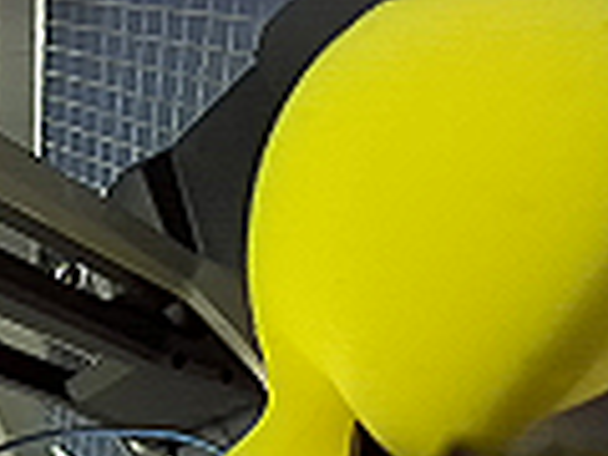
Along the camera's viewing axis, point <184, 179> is 20.9 inches out.
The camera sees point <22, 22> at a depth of 38.9 inches.
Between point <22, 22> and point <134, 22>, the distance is 12.8 inches.
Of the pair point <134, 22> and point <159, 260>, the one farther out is point <134, 22>.
